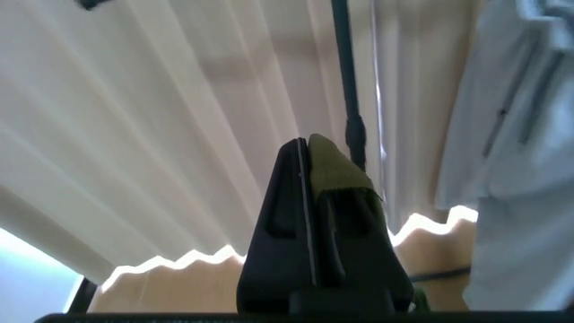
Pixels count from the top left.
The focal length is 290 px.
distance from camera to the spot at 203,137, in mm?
809 mm
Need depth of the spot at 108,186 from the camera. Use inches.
37.3 in
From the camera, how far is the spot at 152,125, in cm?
77.1 cm
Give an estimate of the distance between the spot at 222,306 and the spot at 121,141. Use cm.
75.9 cm
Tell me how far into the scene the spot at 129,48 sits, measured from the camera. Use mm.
625 mm
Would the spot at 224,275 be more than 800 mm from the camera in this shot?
Yes
